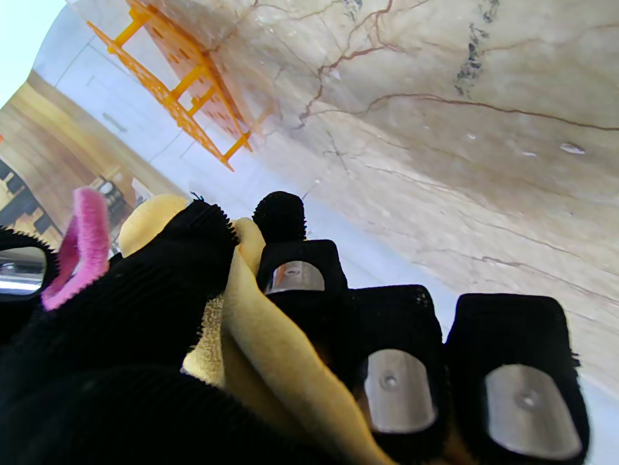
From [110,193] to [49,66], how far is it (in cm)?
42.6

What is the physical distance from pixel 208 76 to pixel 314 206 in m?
0.249

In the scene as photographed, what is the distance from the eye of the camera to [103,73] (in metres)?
0.849

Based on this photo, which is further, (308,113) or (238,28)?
(308,113)

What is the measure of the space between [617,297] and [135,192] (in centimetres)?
73.7

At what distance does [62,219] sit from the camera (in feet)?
2.433

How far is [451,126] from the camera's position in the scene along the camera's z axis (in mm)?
162

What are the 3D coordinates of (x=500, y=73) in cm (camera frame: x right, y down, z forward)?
(6.6, -5.5, 11.9)

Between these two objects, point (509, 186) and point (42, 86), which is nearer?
point (509, 186)

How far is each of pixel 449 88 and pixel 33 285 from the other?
0.549 ft

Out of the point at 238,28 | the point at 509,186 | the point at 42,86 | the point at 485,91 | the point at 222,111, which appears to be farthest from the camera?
the point at 42,86

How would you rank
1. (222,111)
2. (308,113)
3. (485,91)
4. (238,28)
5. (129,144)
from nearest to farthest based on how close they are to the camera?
(485,91) → (238,28) → (308,113) → (222,111) → (129,144)

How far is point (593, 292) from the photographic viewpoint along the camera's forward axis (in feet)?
0.618

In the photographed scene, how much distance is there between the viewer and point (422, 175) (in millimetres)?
225

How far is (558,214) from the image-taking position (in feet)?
0.513

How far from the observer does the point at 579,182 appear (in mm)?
131

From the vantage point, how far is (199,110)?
1.684ft

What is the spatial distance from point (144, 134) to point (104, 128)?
117 mm

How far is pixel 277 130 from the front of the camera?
15.00 inches

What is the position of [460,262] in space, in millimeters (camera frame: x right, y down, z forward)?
(135, 27, 305)

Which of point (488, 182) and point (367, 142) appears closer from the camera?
point (488, 182)

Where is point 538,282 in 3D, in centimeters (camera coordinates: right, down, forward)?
(15.4, 3.4, 22.7)

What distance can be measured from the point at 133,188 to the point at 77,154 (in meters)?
0.206
